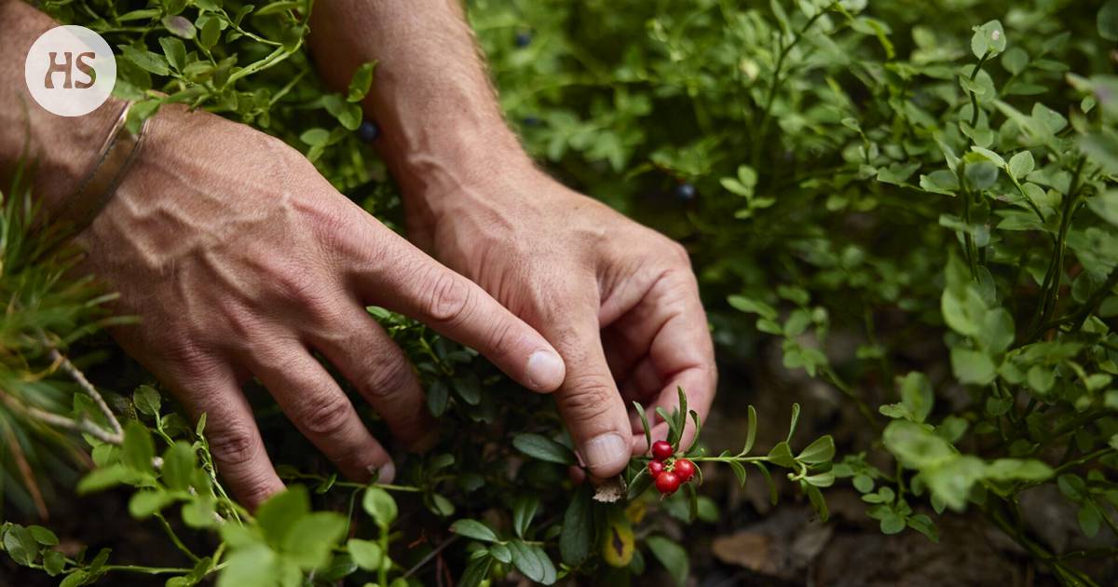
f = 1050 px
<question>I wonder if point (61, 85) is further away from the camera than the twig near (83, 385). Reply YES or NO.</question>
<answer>YES</answer>
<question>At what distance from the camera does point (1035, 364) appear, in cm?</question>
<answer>about 39.3 cm</answer>
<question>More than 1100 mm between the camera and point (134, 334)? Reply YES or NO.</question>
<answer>NO</answer>
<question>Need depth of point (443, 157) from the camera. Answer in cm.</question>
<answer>about 57.8 cm</answer>
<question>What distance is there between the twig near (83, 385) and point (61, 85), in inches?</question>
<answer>about 6.0 in</answer>
